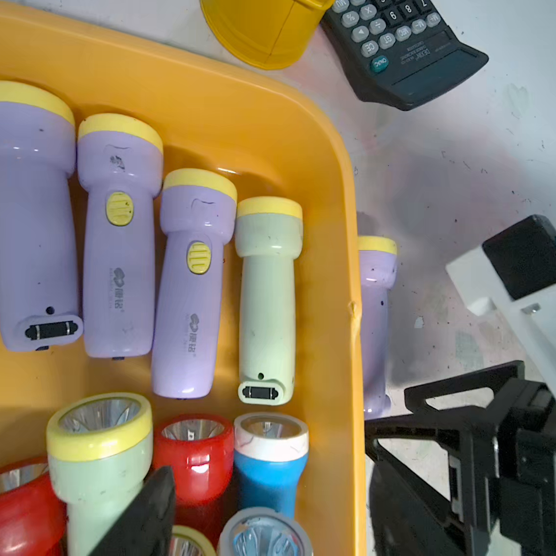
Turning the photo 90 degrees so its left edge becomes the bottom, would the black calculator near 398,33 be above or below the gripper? above
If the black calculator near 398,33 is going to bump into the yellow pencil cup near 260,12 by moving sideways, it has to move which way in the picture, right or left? left
